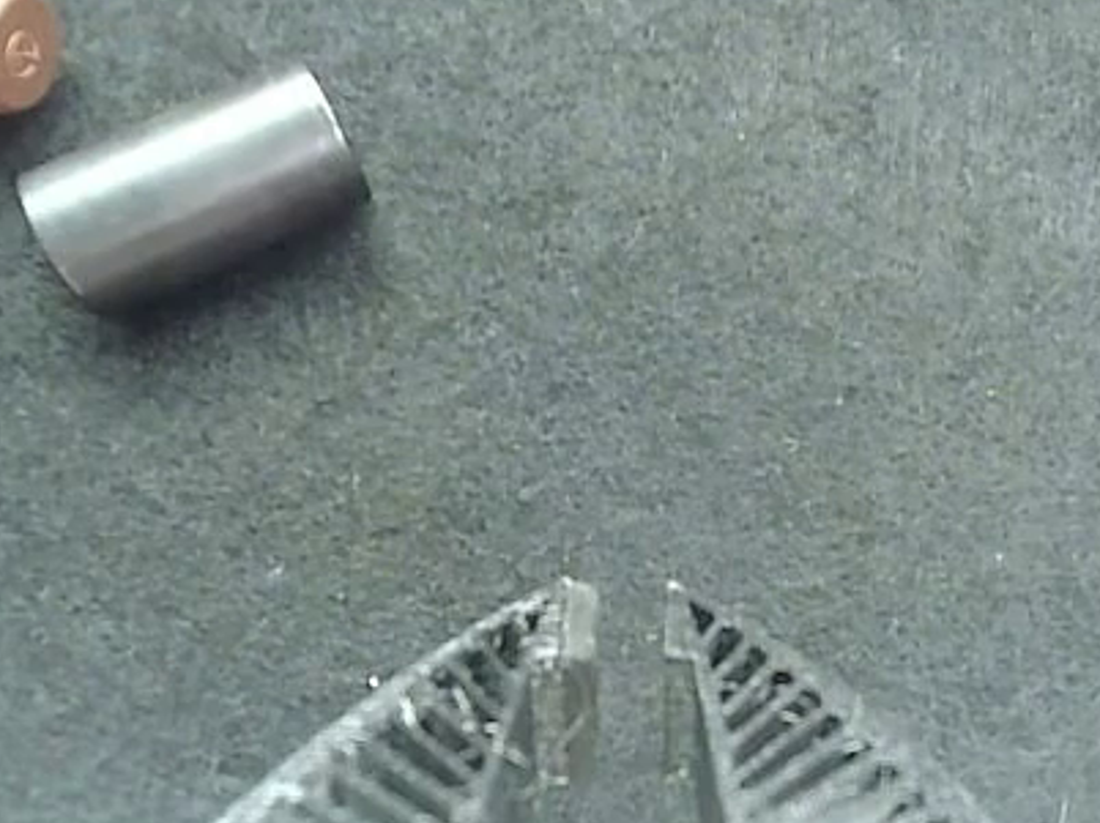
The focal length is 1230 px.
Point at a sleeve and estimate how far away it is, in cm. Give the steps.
Pixel: (195, 192)
Endpoints: (46, 255), (344, 129)
Apparent size = √((344 − 46)² + (255 − 129)²) = 324 px
True size ≈ 3.6 cm
Depth = focal length × true size ÷ apparent size = 1230 × 3.6 ÷ 324 = 13.7 cm
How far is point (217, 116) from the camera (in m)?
0.145
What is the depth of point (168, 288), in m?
0.149
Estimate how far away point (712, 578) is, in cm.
15.3
